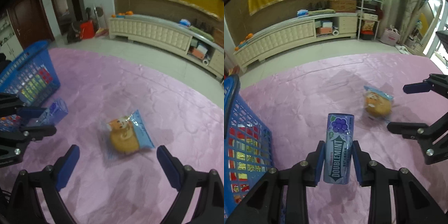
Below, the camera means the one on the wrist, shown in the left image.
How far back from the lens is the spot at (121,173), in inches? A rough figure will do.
6 inches
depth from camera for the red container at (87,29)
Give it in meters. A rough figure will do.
1.37 meters
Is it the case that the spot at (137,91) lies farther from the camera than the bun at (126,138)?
yes
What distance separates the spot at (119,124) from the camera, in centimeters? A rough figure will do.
16 centimeters
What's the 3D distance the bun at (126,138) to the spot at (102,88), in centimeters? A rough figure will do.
13 centimeters
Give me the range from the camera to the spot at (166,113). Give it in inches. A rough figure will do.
7 inches
